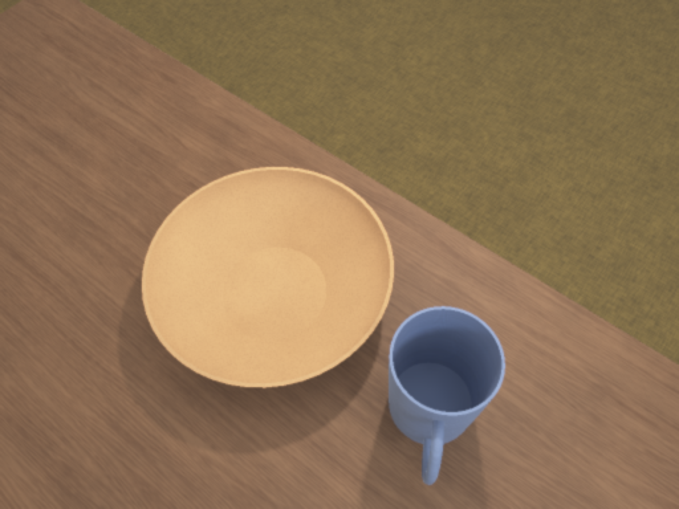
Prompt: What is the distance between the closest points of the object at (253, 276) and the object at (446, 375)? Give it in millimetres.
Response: 31 millimetres.

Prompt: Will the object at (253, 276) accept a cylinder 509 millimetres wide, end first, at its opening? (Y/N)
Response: N.

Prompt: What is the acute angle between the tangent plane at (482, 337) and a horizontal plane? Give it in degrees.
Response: 88°.

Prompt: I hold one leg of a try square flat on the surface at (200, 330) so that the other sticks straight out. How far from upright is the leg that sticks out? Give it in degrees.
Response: 35°.

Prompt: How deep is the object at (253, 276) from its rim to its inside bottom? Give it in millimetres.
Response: 58 millimetres.

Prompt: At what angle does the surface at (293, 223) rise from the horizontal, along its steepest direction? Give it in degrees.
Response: 33°.

